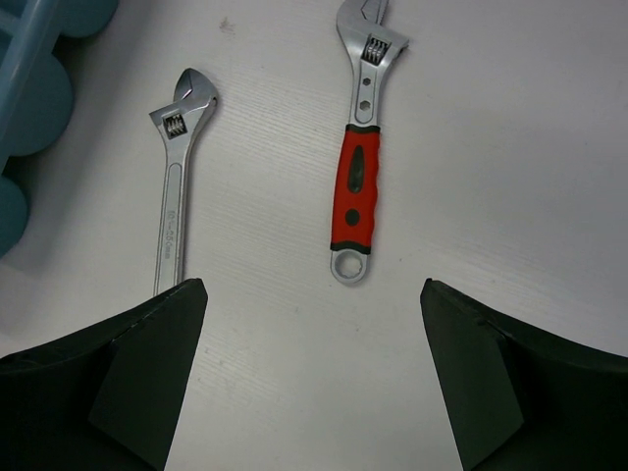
True or false: from the camera, it is false that the red-handled adjustable wrench at (358, 177) is right of the silver adjustable wrench at (174, 186)?
A: false
B: true
=> A: false
If you swept your gaze across the photo from one side edge to the other, which edge, left or right, should you start from to reach the silver adjustable wrench at (174, 186) as late as possible?
A: left
B: right
=> B: right
